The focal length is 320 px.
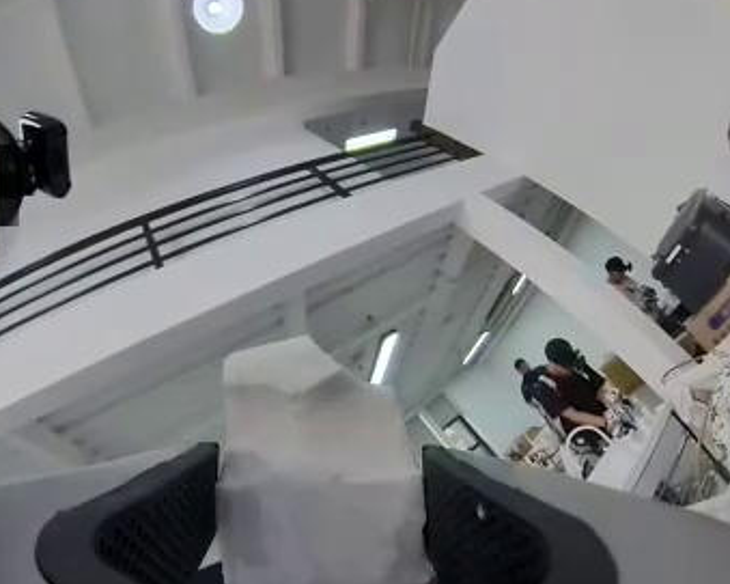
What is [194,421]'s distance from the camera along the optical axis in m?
2.255

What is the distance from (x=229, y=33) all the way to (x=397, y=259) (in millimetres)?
3686

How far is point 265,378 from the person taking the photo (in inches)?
3.95

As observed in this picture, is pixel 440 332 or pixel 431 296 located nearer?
pixel 431 296

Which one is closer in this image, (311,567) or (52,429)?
(311,567)

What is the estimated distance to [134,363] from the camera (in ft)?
4.216

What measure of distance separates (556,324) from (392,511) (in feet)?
20.645

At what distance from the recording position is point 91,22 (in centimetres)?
209.2

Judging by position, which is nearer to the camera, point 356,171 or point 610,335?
point 610,335

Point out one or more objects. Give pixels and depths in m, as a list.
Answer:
- small white block (317, 473): 0.082 m

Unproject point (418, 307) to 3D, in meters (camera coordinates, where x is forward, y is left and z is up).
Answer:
(3.645, -0.602, -0.167)

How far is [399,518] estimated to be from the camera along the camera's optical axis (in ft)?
0.264

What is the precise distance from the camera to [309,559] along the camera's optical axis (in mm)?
72

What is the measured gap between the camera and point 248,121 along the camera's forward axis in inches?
129.39

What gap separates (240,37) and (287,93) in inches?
39.97

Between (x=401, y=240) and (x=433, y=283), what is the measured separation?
153.9 centimetres

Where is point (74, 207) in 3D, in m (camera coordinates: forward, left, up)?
(2.087, 2.470, 0.742)

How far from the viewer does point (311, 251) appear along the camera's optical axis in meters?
1.773
